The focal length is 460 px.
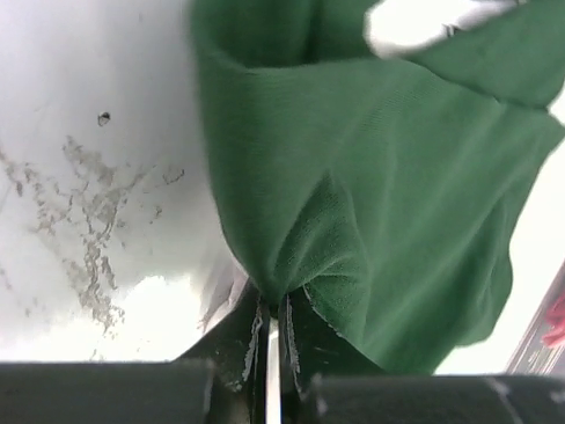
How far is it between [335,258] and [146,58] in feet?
0.28

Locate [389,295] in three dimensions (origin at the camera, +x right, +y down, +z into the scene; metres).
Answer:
(0.052, 0.041, 0.222)

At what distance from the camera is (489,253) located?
0.910ft

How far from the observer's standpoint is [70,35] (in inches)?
3.69

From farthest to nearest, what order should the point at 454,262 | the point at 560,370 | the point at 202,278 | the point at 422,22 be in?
the point at 560,370, the point at 454,262, the point at 422,22, the point at 202,278

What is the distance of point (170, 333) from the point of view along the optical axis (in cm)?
14.8

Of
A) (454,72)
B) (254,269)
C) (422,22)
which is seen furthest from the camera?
(454,72)

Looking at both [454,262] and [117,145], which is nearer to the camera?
[117,145]

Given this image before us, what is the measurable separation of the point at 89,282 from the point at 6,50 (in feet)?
0.20

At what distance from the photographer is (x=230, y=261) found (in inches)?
6.06

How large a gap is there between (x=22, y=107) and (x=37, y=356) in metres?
0.07

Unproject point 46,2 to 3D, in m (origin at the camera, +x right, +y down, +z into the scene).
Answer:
(-0.046, -0.041, 0.089)

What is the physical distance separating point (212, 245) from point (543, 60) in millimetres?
213

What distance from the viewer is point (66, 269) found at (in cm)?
11.4

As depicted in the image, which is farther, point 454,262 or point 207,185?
point 454,262

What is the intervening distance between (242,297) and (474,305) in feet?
0.70

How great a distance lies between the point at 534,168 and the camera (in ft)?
1.03

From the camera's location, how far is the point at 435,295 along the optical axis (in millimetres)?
263

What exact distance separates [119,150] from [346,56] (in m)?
0.08

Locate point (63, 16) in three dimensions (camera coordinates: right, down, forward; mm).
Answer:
(-44, -40, 92)

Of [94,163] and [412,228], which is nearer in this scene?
[94,163]

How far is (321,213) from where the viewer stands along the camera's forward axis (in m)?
0.14

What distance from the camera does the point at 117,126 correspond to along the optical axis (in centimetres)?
10.8
